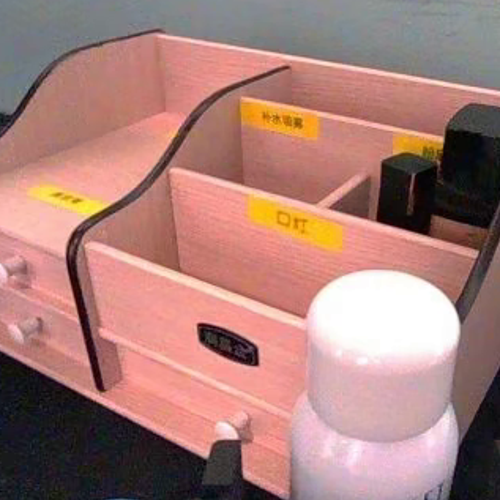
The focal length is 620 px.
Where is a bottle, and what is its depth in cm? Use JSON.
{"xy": [374, 445], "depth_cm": 14.1}
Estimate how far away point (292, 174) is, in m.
0.346
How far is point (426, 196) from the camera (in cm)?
27.7
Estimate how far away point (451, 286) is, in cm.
25.2
